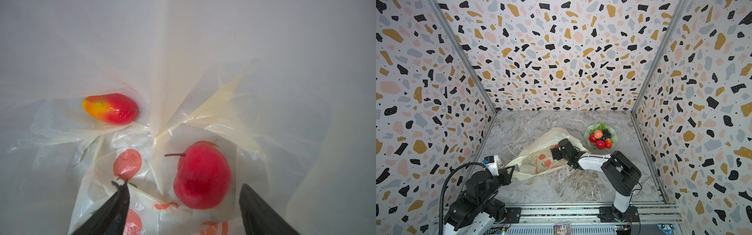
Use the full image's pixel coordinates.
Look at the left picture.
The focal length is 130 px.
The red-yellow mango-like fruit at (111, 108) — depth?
18.3 cm

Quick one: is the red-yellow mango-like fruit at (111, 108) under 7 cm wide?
Yes

